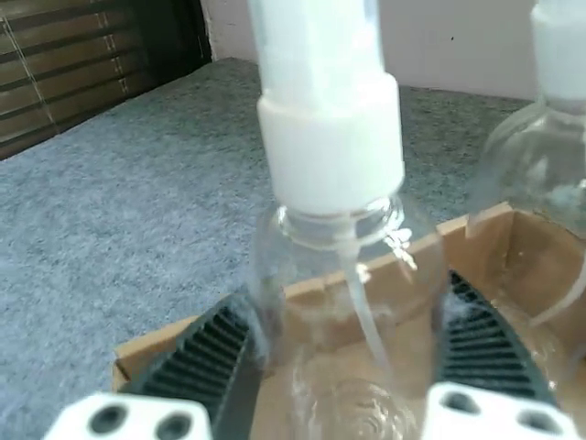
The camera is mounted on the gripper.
In camera coordinates, the spot at pixel [546, 286] has a depth of 14.7 centimetres.
Seen from the camera, the spot at pixel [89, 149] lies at a depth of 33.0 centimetres.
The spot at pixel [457, 367] lies at a distance from the spot at pixel [89, 149] of about 32.4 centimetres.
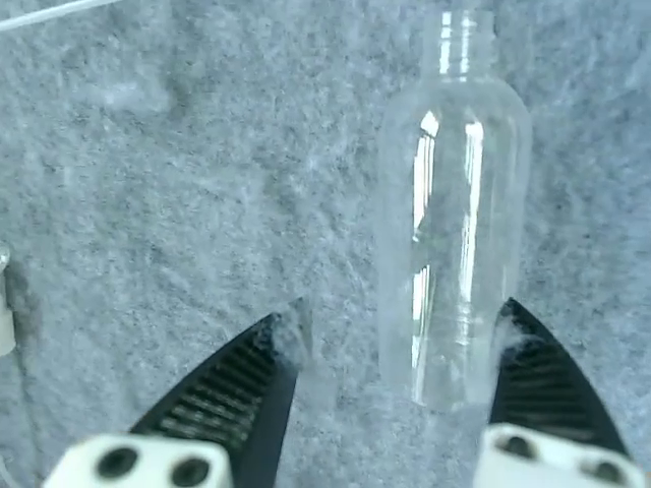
In camera coordinates, the spot at pixel [150, 36] has a depth of 15.3 centimetres.
Seen from the camera, the grey felt table cover at [154, 203] lies at a depth of 17.6 centimetres.
The spot at pixel [495, 467] lies at a distance from the grey felt table cover at [154, 203] of about 14.8 centimetres.
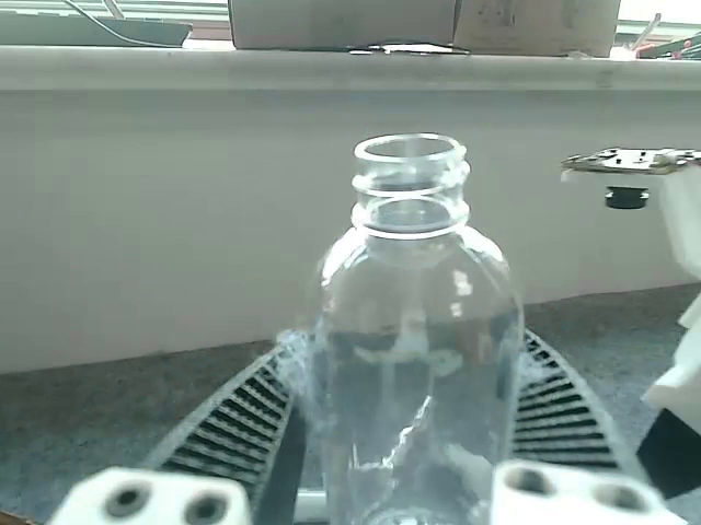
In camera coordinates, the spot at pixel [104, 44] has a depth of 36.1 centimetres.
Seen from the camera, the bottle at [412, 316] lies at a depth of 11.0 centimetres.
The bottle at [412, 316] lies at a distance from the spot at pixel [104, 44] of about 35.9 centimetres.
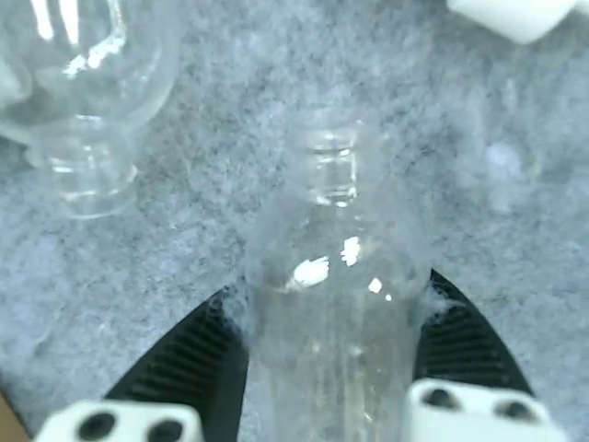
In camera coordinates, the spot at pixel [374, 91] has a depth of 9.8 centimetres.
Seen from the camera, the spot at pixel [458, 61] lies at a depth of 9.5 centimetres.
The spot at pixel [320, 264] lies at a distance from the spot at pixel [458, 61] of about 6.1 centimetres.
